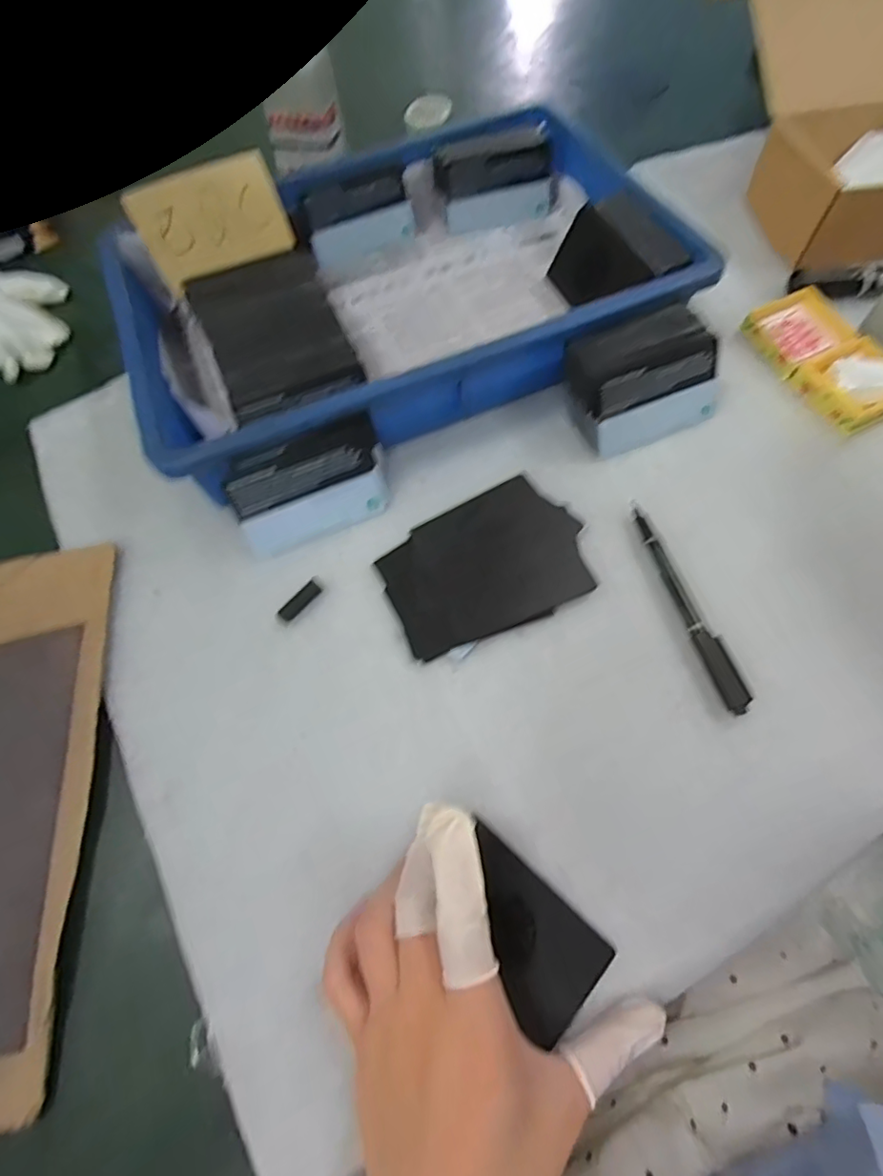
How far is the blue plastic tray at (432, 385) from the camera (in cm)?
39.5
